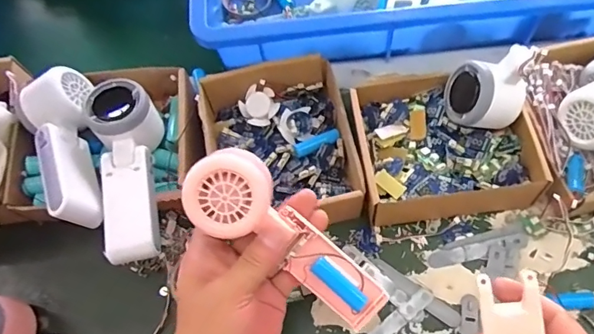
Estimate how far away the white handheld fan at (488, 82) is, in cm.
43.3
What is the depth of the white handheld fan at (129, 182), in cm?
41.4
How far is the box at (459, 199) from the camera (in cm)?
45.6
